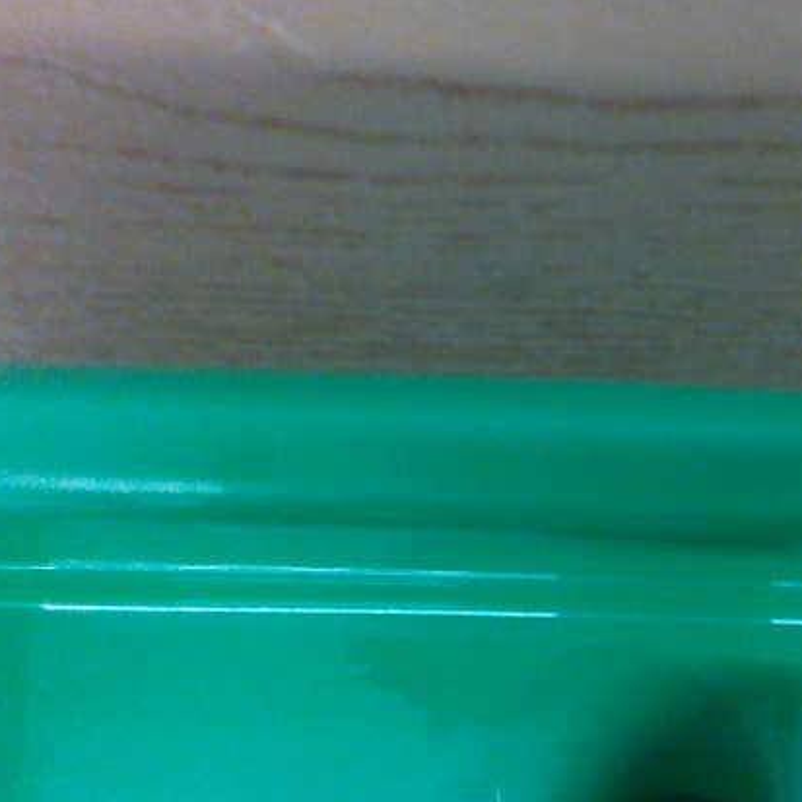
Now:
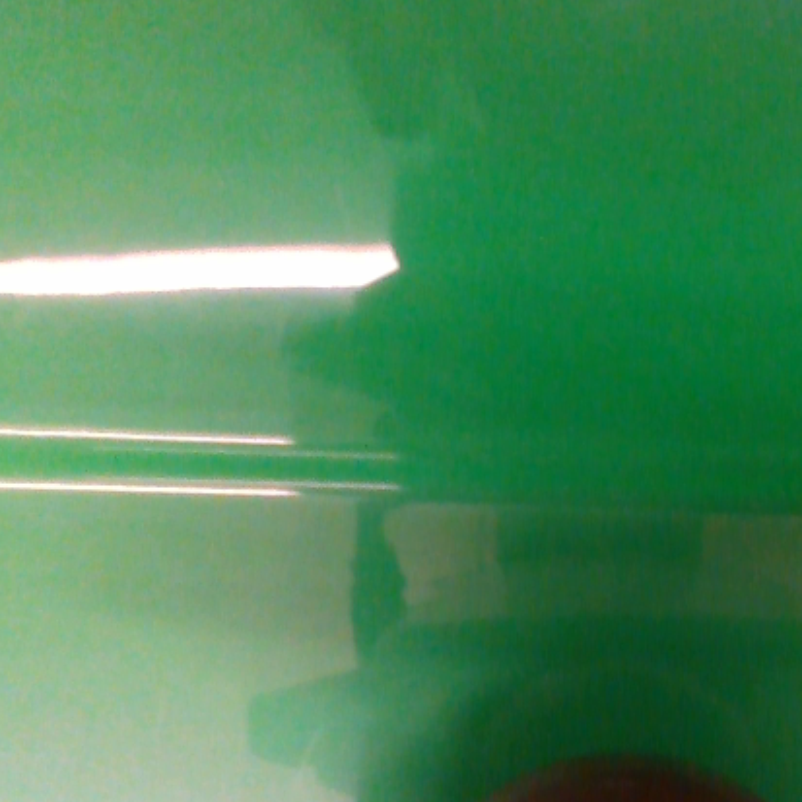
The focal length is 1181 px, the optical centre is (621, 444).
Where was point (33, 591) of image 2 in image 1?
[234, 681]
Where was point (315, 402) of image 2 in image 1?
[429, 547]
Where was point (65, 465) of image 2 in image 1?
[256, 592]
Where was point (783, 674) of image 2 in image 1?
[757, 735]
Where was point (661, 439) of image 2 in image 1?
[669, 570]
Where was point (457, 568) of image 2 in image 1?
[528, 662]
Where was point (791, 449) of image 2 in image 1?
[761, 576]
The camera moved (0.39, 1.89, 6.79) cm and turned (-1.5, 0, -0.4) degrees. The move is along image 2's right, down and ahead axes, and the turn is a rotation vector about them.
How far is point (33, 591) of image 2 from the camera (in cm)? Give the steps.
In image 1: (234, 681)
Lens distortion: too large to triangulate
Estimated depth ≈ 15.5 cm
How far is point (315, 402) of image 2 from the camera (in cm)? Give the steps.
In image 1: (429, 547)
Lens distortion: small
Without the rotation = (429, 547) rotated by (1.5, 0, 0.4) degrees = (429, 515)
Parallax in x = 429 - 315 = 114 px
Pixels from centre = 429 - 621 = -192 px
Depth = (focal length × move right - pixels from centre × move ahead) / parallax = (1181 × 0.39 - (-192) × 6.79) / 114 = (460.59 - (-1303.68)) / 114 = 1764.27 / 114 = 15.5 cm
